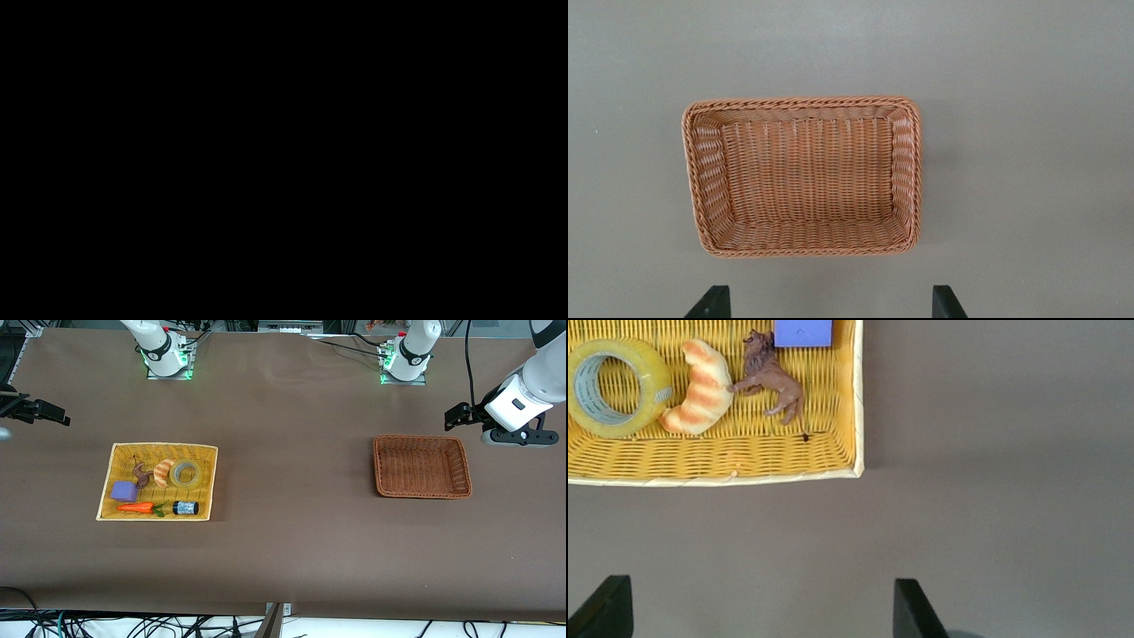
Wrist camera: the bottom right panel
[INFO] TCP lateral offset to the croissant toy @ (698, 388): 4 inches left
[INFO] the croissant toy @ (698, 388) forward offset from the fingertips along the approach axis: 14 inches
